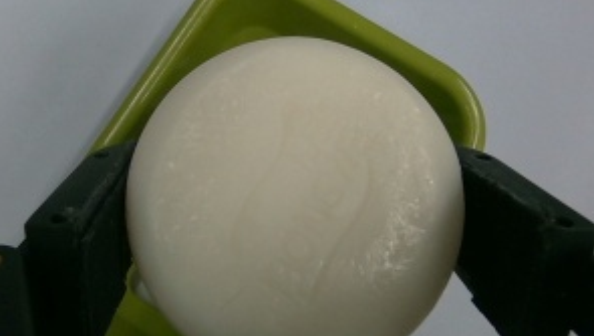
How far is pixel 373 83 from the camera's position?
0.08m

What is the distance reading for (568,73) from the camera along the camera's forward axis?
0.603 feet

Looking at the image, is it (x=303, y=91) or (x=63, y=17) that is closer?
(x=303, y=91)

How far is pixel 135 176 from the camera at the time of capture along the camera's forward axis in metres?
0.08

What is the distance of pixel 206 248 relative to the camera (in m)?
0.07

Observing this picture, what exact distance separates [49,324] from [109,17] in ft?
0.42

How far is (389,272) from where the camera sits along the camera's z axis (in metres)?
0.08

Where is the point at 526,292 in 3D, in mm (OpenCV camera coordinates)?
(36, 20, 76)

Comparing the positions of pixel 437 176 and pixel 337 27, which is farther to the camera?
pixel 337 27

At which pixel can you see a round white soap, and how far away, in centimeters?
[294,204], 7.5 centimeters

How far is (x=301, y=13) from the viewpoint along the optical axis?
5.38 inches

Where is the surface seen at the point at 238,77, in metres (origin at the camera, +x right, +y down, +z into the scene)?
(-0.011, -0.017, 0.079)

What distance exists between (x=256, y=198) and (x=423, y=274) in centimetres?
3.2

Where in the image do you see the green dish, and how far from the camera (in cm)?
[264,1], 13.7 cm

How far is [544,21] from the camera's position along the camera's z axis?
18.6cm

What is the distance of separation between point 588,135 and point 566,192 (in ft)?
0.08

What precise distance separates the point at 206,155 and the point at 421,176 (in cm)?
3.8

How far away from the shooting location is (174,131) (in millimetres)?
77

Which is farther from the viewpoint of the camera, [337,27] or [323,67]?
[337,27]
